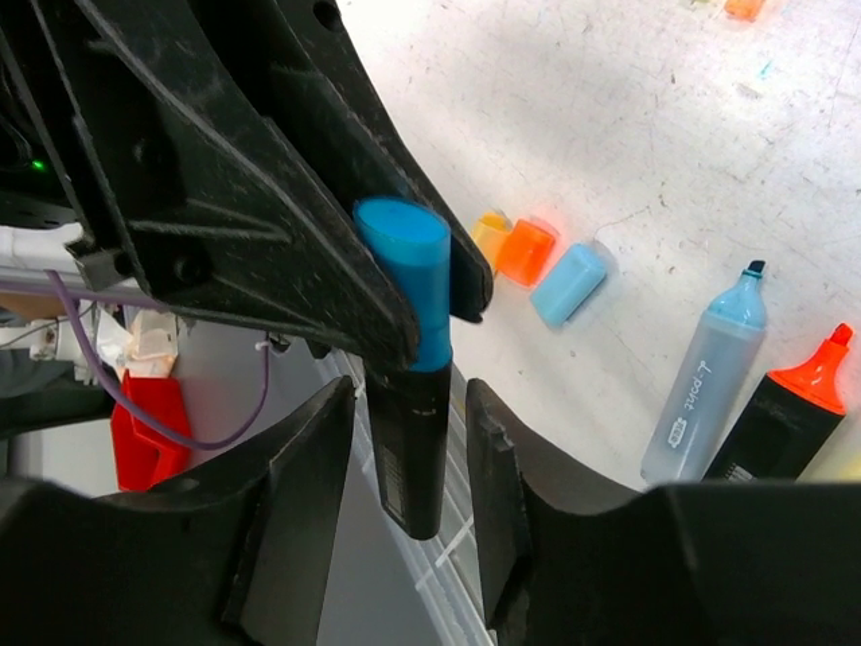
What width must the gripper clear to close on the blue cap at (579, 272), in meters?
0.022 m
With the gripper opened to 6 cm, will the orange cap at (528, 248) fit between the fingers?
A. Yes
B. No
A.
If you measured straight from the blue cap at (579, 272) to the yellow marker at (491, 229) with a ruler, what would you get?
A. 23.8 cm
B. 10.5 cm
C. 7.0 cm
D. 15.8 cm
C.
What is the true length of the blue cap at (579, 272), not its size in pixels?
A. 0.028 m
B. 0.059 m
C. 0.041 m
C.
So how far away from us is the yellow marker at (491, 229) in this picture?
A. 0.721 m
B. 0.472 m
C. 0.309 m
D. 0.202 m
C.
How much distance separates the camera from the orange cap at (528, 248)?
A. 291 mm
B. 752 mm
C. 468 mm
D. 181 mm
A.
